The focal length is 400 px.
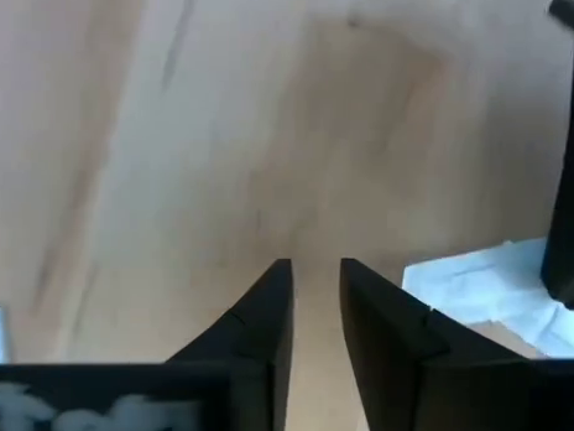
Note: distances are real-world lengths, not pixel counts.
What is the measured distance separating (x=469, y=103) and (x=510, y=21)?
0.093 ft

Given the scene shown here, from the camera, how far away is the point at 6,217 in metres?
0.110

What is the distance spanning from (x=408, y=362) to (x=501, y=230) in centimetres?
7.4

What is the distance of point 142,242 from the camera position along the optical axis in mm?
113

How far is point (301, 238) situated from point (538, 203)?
74mm

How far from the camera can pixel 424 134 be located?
0.119 metres

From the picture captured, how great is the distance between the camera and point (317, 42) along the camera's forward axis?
11.6 cm

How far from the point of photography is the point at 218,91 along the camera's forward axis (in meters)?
0.114

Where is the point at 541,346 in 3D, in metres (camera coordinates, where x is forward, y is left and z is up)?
(0.121, -0.077, -0.040)

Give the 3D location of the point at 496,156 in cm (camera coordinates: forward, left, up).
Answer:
(12.1, -6.3, 1.8)

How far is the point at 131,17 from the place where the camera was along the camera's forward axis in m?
0.112

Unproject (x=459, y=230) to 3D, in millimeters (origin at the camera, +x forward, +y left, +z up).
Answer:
(120, -51, -5)

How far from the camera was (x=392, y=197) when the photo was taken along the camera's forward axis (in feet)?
0.388

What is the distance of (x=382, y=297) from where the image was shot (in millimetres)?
81

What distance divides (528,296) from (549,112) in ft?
0.185

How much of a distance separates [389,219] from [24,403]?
0.329 feet

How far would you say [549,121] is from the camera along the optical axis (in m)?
0.122

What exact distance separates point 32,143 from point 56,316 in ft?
0.159
